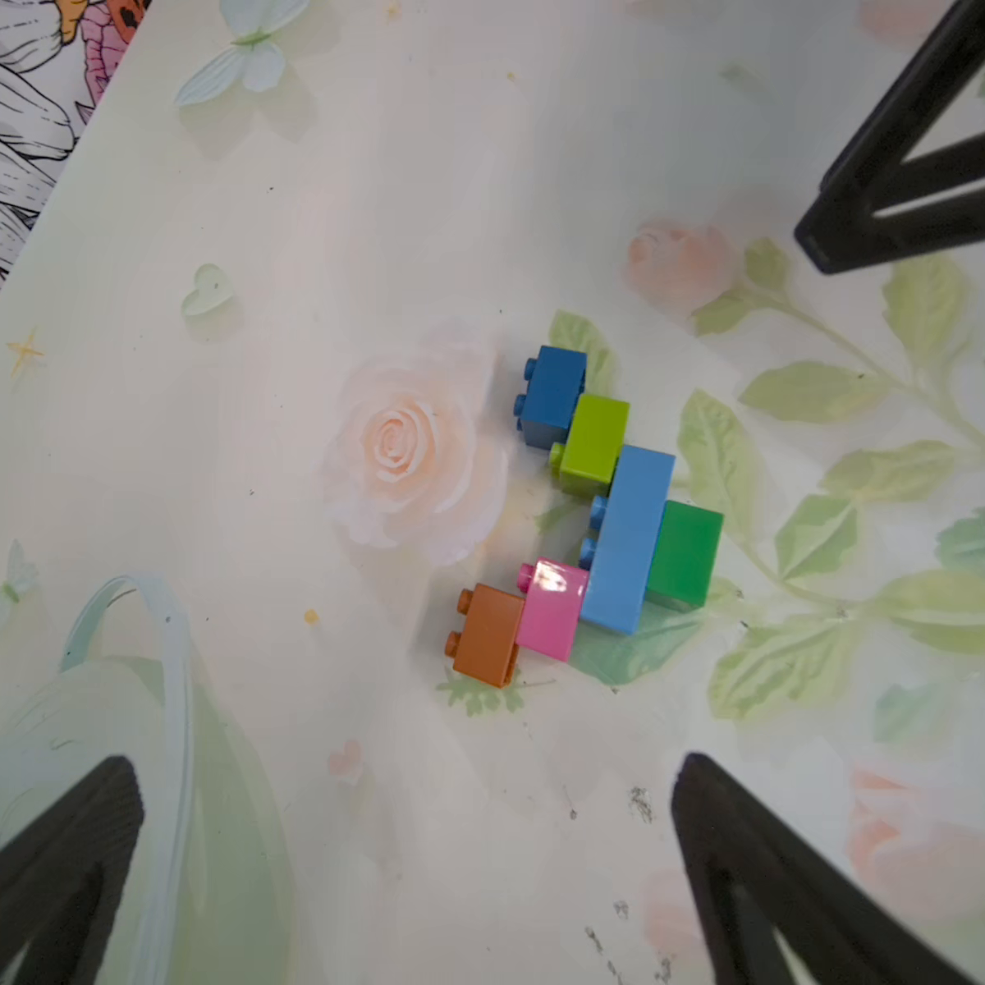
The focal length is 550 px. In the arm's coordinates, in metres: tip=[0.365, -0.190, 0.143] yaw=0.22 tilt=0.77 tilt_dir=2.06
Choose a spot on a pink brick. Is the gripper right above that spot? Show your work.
Pink brick: pixel (552, 583)
Where the gripper would land: (497, 702)
Offset right in the image ≈ 0.026 m
Offset up in the image ≈ 0.042 m
Image right, in the arm's axes = (cos(yaw), sin(yaw)) = (cos(0.22), sin(0.22)) = (0.976, 0.218)
Image up, in the arm's axes = (-sin(yaw), cos(yaw)) = (-0.218, 0.976)
Move = offset right · image right + offset up · image up = 0.026 · (0.976, 0.218) + 0.042 · (-0.218, 0.976) = (0.016, 0.047) m
Target = tip + move = (0.365, -0.190) + (0.016, 0.047) = (0.381, -0.143) m
Distance to move = √(0.016² + 0.047²) = 0.050 m
Lined up (within 0.02 m)? 0.050 ≥ 0.02, so no
